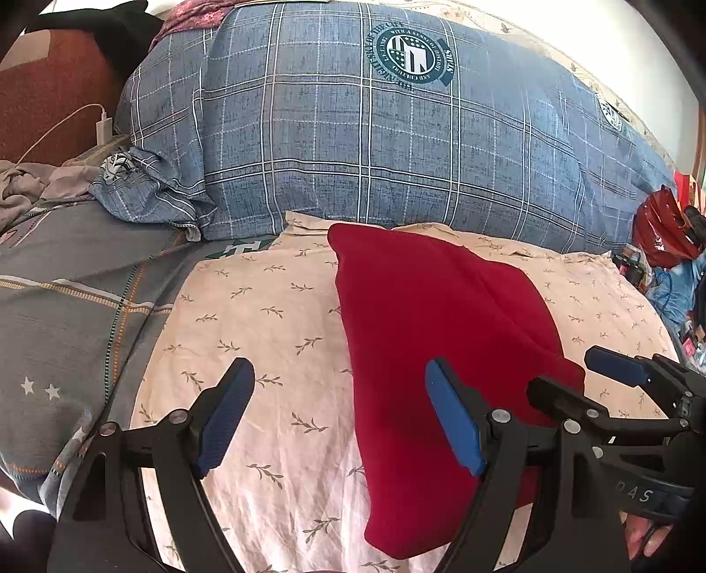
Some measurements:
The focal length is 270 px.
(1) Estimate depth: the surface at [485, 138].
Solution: Around 0.359 meters.
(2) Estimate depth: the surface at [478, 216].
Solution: Around 0.414 meters.
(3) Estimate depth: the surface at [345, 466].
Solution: Around 0.150 meters.
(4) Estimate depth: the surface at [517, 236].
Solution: Around 0.433 meters.
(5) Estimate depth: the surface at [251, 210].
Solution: Around 0.406 meters.
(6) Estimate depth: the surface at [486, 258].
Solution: Around 0.366 meters.
